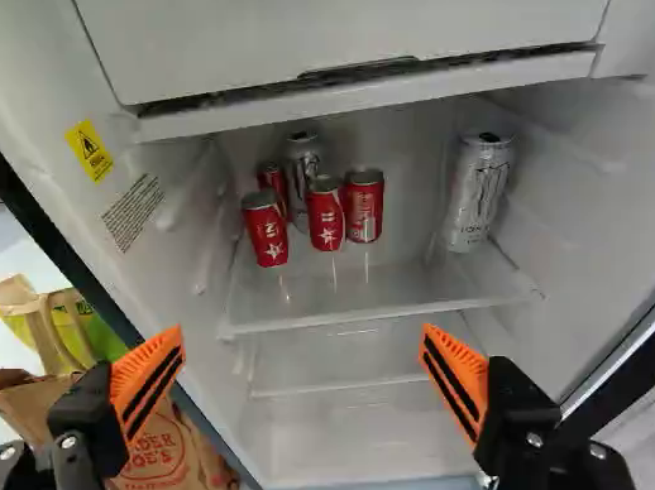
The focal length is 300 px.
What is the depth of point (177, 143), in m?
0.316
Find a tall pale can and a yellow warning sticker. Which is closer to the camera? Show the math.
Tall pale can: at (478, 191), depth ~ 36.6 cm
Yellow warning sticker: at (87, 148), depth ~ 18.6 cm
Depths: 18.6 < 36.6
Answer: yellow warning sticker
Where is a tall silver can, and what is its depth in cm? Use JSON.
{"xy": [304, 148], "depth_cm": 42.0}
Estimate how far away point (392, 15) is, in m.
0.181
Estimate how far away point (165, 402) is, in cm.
43.6
